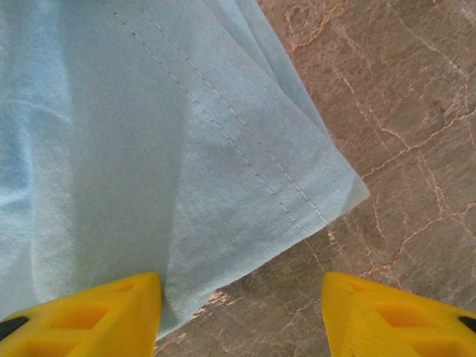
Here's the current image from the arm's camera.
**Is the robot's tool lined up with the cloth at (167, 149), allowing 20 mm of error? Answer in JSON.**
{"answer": false}

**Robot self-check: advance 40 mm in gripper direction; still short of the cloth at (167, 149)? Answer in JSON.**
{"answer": false}

